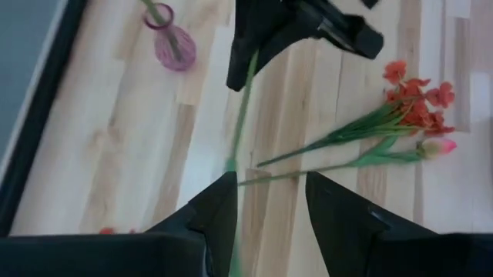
Q: If the robot shifts sideways to the camera's left, does it go toward or away from the bloom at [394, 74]?
A. toward B. away from
A: B
Q: In a horizontally mirrored copy of this shot, the pink vase sits on which side of the bloom, right or left?
A. right B. left
A: A
Q: From the camera's perspective, if the gripper moves sideways to knock the pink vase aside, is the gripper side closest to the pink vase its left or right?
A. left B. right
A: A
